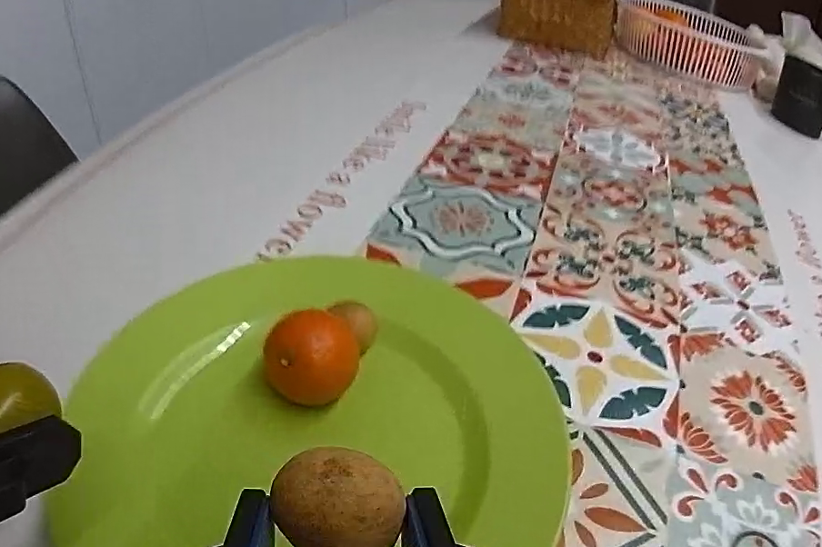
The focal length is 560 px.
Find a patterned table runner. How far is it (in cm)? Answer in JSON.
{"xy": [589, 198], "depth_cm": 36.9}
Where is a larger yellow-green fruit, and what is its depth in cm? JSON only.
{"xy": [8, 395], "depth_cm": 13.1}
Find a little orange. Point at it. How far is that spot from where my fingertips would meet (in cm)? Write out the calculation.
Where the fingertips would meet: at (342, 509), depth ~ 12.9 cm
Little orange: at (311, 350), depth ~ 22.6 cm
Forward = object depth - fingertip depth = 22.6 - 12.9 = 9.7 cm
Right of the fingertips ~ -1.2 cm
Down from the fingertips ~ -3.9 cm
Distance = sqrt(forward**2 + right**2 + down**2) = sqrt(9.7**2 + (-1.2)**2 + (-3.9)**2) = 10.5 cm
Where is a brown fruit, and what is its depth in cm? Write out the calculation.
Position in the image: (336, 502)
Opposite edges: (293, 544), (385, 468)
Size in pixels = sqrt((385 - 293)**2 + (544 - 468)**2) = 119 px
Real size ~ 2.4 cm
Depth = focal length * real size / size in pixels = 560 * 2.4 / 119 = 11.3 cm
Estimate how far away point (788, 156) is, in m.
0.453
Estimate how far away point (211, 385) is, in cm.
25.9
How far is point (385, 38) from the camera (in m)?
0.656
